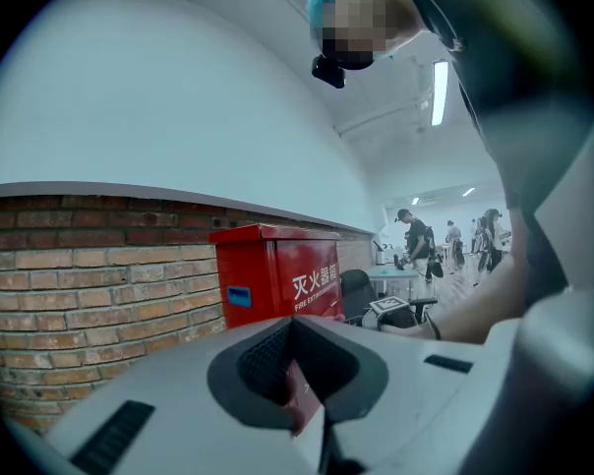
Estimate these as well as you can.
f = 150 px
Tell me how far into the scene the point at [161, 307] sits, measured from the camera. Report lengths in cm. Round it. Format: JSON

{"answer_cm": 34}

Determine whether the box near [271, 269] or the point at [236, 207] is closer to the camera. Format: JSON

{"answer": "box near [271, 269]"}

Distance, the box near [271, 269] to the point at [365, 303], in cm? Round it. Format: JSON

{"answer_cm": 117}

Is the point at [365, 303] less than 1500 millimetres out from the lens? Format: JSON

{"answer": true}

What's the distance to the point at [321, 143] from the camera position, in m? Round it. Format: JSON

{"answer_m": 1.17}

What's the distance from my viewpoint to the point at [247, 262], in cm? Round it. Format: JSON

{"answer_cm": 25}

